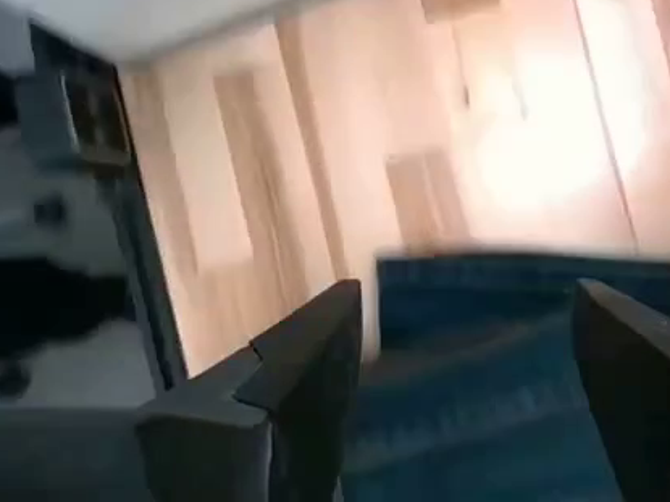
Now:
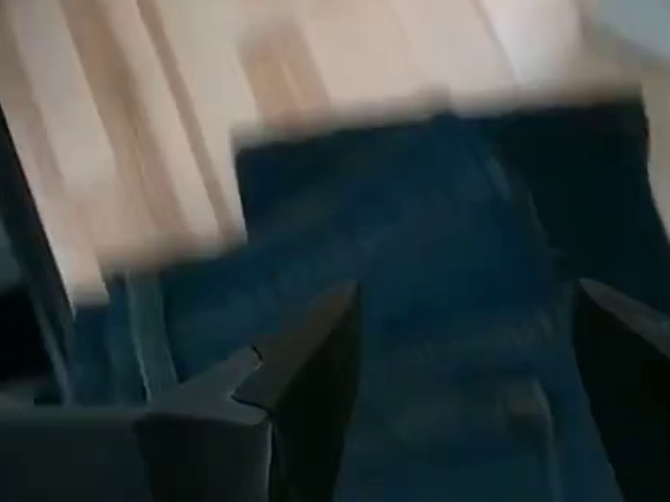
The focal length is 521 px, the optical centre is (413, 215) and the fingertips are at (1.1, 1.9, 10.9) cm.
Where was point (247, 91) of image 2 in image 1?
[392, 210]
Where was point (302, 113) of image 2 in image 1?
[443, 242]
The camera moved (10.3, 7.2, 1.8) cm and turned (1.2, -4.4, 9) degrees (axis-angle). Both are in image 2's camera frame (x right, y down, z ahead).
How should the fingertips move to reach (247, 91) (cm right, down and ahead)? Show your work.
Same point in image 1: (392, 210)
Lens distortion: small
Without the rotation = (392, 210) rotated by (-1.2, 4.4, -9) degrees = (432, 221)
Shift in x = 432 - 247 = 185 px
Pixels from centre = 432 - 413 = 19 px
Depth = (focal length * move right - pixels from centre * move ahead) / shift = (521 * 10.3 - 19 * 1.8) / 185 = (5366.3 - 34.2) / 185 = 5332.1 / 185 = 28.8 cm
Right of the camera = (x - centre x) * depth / focal length = (247 - 413) * 28.8 / 521 = -9.2 cm
Down from the camera = (y - centre y) * depth / focal length = (91 - 215) * 28.8 / 521 = -6.9 cm
Offset = (right, down, depth) - fingertips = (-9.2, -6.9, 28.8) - (1.1, 1.9, 10.9) = (-10.3, -8.8, 17.9) cm
Would closing now pinch that exact spot? no
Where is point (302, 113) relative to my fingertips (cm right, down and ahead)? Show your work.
Same point in image 1: (443, 242)
Lens distortion: small
Without the rotation = (443, 242) rotated by (-1.2, 4.4, -9) degrees = (488, 245)
Shift in x = 488 - 302 = 186 px
Pixels from centre = 488 - 413 = 75 px
Depth = (focal length * move right - pixels from centre * move ahead) / shift = (521 * 10.3 - 75 * 1.8) / 186 = (5366.3 - 135) / 186 = 5231.3 / 186 = 28.1 cm
Right of the camera = (x - centre x) * depth / focal length = (302 - 413) * 28.1 / 521 = -6.0 cm
Down from the camera = (y - centre y) * depth / focal length = (113 - 215) * 28.1 / 521 = -5.5 cm
Offset = (right, down, depth) - fingertips = (-6.0, -5.5, 28.1) - (1.1, 1.9, 10.9) = (-7.1, -7.4, 17.2) cm
Would closing now pinch that exact spot? no
